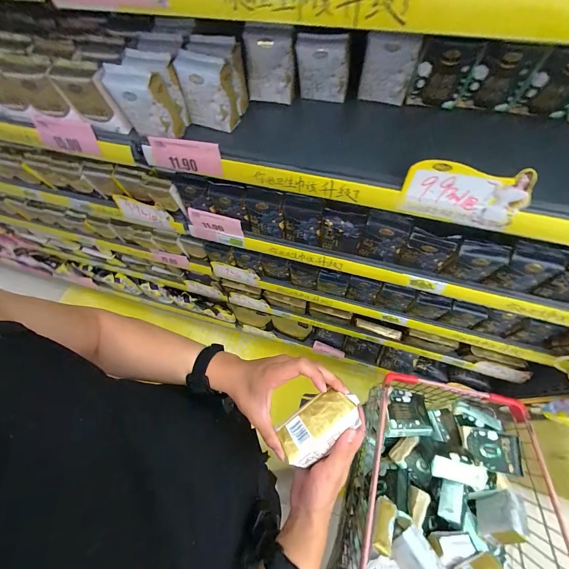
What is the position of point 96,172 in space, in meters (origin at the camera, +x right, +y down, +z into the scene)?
(-0.467, -0.279, 0.690)

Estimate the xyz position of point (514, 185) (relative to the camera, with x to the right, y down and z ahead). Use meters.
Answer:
(0.329, -0.141, 0.397)

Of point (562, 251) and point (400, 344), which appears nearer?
point (562, 251)

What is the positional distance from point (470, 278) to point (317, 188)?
1.291 feet

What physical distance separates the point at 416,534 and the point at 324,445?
492 millimetres

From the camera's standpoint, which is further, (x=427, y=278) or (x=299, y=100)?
(x=427, y=278)

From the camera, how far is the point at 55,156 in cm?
68.2

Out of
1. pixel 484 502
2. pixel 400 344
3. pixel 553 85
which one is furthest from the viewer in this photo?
pixel 400 344

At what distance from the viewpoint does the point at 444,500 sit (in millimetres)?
644

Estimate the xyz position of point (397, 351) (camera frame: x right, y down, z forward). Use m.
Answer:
(0.471, 0.279, 1.153)

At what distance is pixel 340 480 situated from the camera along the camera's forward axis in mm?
337

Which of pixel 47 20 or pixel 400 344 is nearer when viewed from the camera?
pixel 47 20

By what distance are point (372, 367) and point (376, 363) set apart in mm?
48

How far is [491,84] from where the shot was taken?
0.49m

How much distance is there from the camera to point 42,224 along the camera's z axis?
40.21 inches

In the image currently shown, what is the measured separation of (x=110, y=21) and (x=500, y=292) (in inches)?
37.52

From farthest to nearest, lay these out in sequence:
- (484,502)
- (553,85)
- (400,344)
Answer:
(400,344), (484,502), (553,85)

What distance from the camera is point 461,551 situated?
616 mm

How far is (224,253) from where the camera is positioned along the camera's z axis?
2.825 feet

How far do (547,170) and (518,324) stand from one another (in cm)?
37.8

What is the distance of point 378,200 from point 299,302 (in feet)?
1.93

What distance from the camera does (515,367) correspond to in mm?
911

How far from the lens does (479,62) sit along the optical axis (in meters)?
0.46
